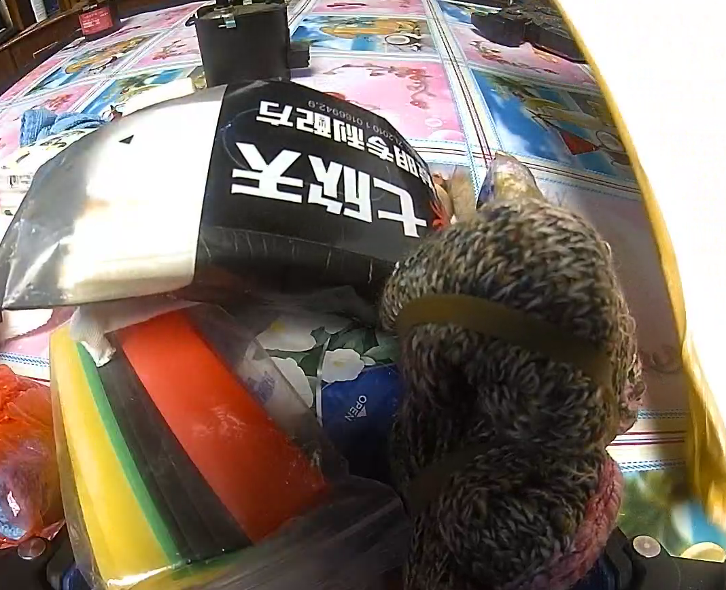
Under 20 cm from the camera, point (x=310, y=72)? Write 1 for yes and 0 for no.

0

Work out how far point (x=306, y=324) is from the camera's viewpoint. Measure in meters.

I'd say 0.115 m.

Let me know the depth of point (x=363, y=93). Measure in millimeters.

The depth is 219 mm.

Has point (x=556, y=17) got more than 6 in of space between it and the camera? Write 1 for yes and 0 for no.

1

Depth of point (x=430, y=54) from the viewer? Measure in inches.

Its depth is about 10.8 in.

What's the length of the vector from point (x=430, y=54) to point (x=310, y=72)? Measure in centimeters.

It comes to 9.7 cm.

